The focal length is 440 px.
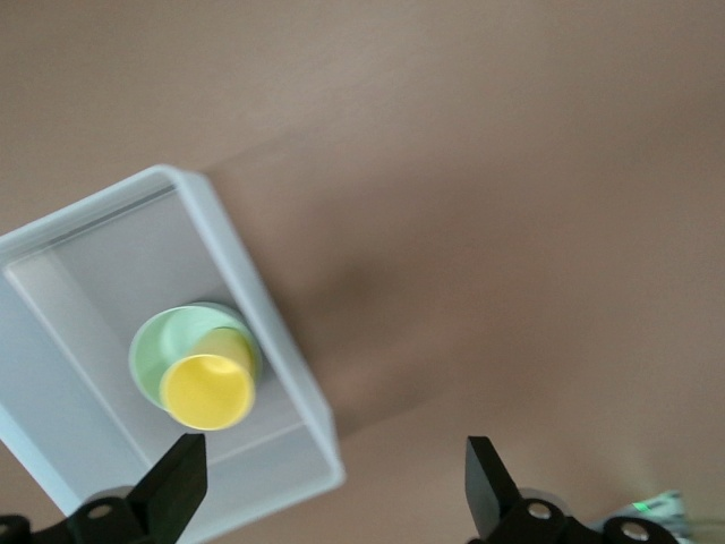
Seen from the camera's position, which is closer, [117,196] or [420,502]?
[117,196]

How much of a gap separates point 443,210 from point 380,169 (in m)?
0.08

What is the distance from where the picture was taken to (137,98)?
39.2 cm

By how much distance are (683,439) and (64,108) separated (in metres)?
0.79

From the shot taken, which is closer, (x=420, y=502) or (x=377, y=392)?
(x=377, y=392)

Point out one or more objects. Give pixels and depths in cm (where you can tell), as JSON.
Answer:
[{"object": "bin", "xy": [244, 282]}, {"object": "cup", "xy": [207, 392], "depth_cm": 40.7}, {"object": "bowl", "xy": [153, 347], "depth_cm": 44.5}]

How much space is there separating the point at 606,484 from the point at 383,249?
447 mm

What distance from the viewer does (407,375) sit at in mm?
502

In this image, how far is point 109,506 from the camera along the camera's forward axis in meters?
0.10

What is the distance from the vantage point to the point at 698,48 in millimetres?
419

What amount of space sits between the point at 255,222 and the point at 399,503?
396mm

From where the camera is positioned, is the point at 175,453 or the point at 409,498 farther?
the point at 409,498

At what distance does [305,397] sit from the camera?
0.41m

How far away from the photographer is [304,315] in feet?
1.54

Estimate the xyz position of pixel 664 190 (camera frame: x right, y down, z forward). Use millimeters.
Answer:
(316, -91, 460)

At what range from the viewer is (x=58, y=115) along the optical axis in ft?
1.28

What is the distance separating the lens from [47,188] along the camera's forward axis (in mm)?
409

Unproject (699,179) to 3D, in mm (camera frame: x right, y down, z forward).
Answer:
(352, -103, 459)
